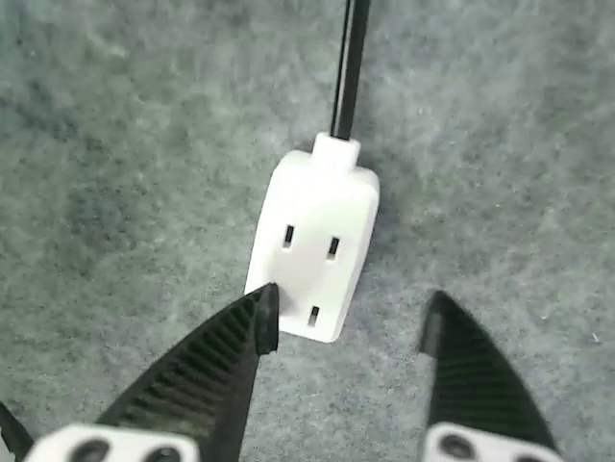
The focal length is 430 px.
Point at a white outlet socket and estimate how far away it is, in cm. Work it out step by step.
Location: (311, 246)
Edges: (258, 220), (368, 248)
Size in the image = √((368 − 258)² + (248 − 220)²) = 114 px
True size ≈ 3.2 cm
Depth = focal length × true size ÷ size in the image = 430 × 3.2 ÷ 114 = 12.1 cm
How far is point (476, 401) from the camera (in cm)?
8.6
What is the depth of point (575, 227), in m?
0.133
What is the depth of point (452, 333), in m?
0.107
